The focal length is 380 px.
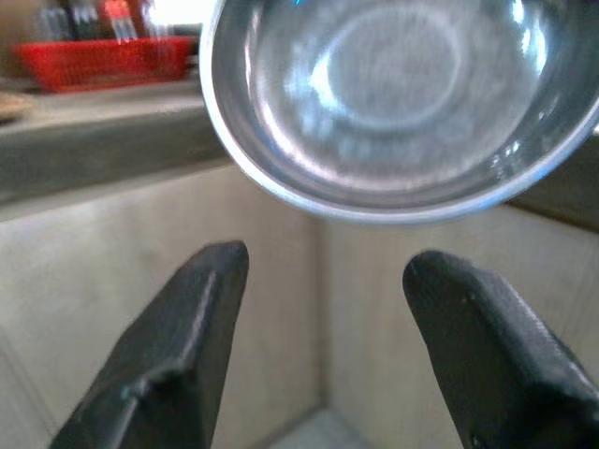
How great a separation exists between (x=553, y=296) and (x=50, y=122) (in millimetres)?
589

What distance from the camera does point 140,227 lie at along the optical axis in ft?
1.617

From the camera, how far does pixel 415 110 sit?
0.159 metres

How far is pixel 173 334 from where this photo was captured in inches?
2.43

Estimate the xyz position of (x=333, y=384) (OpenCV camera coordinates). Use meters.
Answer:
(0.080, 0.397, 0.935)

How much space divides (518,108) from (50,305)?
530 millimetres

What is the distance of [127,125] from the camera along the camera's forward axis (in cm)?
43.7

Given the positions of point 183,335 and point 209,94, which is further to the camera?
point 209,94

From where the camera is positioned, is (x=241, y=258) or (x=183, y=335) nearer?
(x=183, y=335)

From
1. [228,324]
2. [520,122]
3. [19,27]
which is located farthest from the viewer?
[19,27]

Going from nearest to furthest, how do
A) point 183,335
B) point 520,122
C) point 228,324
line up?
point 183,335 < point 228,324 < point 520,122

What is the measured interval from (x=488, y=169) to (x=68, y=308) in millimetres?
518

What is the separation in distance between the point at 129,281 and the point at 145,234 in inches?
2.77

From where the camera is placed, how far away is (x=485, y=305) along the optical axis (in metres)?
0.068

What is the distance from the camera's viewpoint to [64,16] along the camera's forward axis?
0.673m

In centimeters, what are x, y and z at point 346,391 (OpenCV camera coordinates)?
(11.4, 41.6, 94.1)

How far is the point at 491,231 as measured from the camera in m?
0.463

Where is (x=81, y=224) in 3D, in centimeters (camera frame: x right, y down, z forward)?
(-26.1, 0.0, 45.1)

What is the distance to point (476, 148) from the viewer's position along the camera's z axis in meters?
0.144

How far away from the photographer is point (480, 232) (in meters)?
0.477

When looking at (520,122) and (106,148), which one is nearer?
(520,122)

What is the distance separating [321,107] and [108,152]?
355 mm

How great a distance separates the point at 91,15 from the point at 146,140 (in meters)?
0.433
